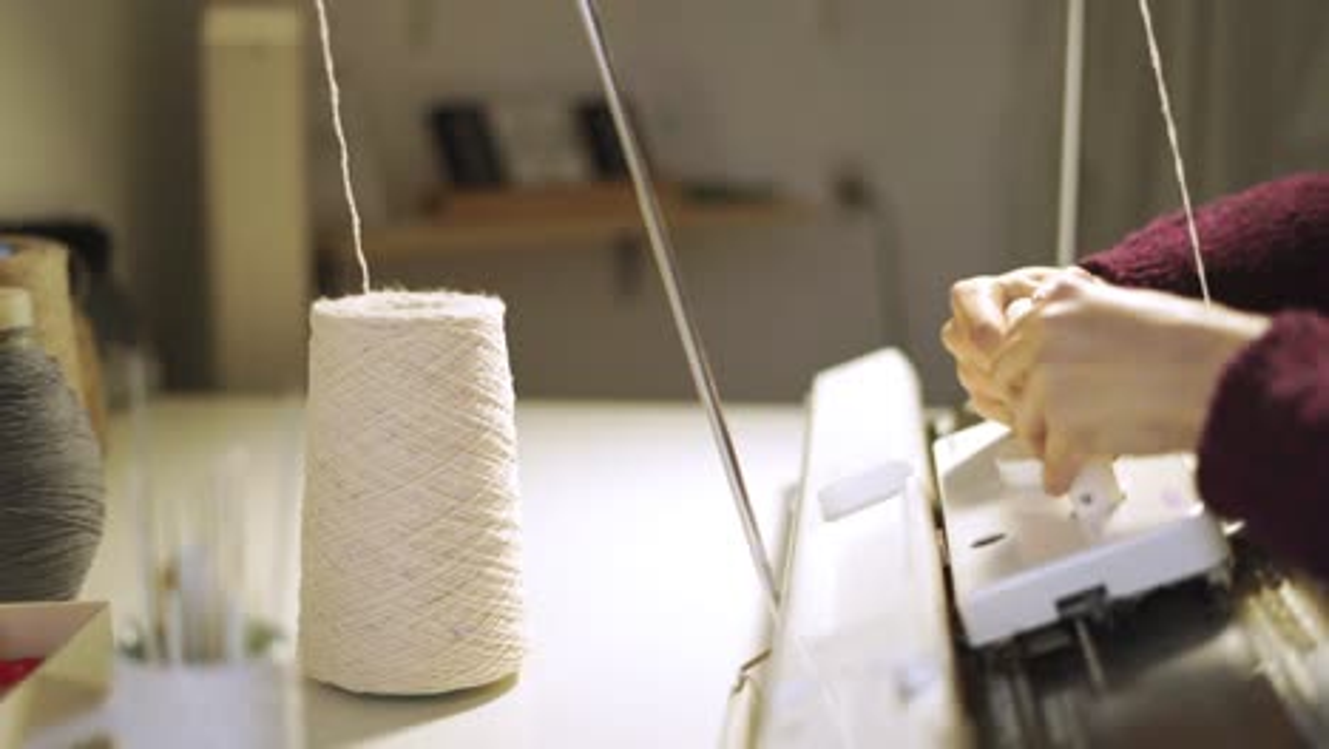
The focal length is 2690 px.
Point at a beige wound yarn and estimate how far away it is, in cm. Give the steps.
Position in the image: (410, 497)
Edge pixels: (410, 293), (413, 693)
Apparent size = sqrt((413 - 410)**2 + (693 - 293)**2) = 400 px
Physical size ~ 17.5 cm
Distance from the camera = focal length * physical size / apparent size = 2690 * 17.5 / 400 = 117.7 cm
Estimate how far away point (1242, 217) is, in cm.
143.7
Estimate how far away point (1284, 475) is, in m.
1.016
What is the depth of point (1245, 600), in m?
1.135
